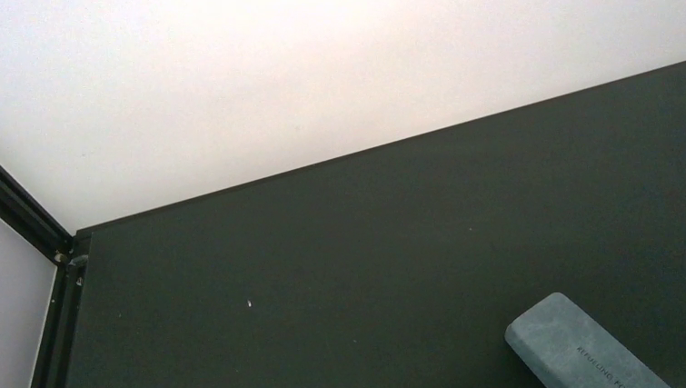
What distance is the point at x=21, y=240 from the camera at?
A. 19.7 inches B. 11.4 inches
A
Depth to the point at x=276, y=254, please.
A. 11.2 inches B. 18.5 inches
B
The point at x=2, y=286 is how far from the camera?
A. 8.2 inches B. 17.6 inches
B
I'd like the distance from the camera to the point at x=568, y=193.
A. 32.7 inches B. 11.3 inches C. 19.2 inches
C
